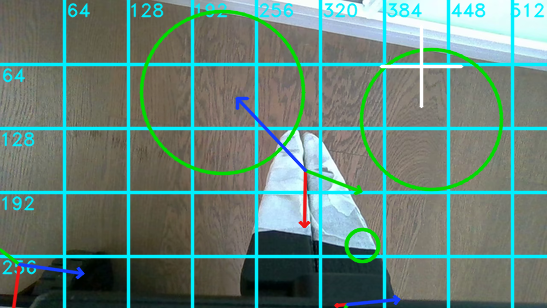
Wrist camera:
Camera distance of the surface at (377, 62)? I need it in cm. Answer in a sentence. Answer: The distance between the lens and the surface at (377, 62) is 50.6 centimeters.
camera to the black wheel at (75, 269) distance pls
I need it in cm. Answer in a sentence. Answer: The range from the camera to the black wheel at (75, 269) is 44.4 centimeters.
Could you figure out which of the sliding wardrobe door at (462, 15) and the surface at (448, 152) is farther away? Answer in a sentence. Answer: Between the surface at (448, 152) and the sliding wardrobe door at (462, 15), the one that lies farther from the camera is the surface at (448, 152).
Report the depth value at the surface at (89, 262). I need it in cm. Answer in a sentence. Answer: By my estimate, the surface at (89, 262) is 47.0 centimeters from the camera.
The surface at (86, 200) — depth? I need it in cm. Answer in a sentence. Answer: The surface at (86, 200) has a depth from the camera of 52.6 centimeters.
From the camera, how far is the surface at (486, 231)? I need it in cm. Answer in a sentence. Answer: The surface at (486, 231) is at a depth of 56.8 centimeters.
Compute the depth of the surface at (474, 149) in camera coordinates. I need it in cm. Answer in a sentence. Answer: The estimated depth of the surface at (474, 149) from the camera is 54.0 centimeters.
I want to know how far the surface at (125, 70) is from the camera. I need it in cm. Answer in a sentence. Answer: The surface at (125, 70) appears at a camera distance of 49.7 centimeters.
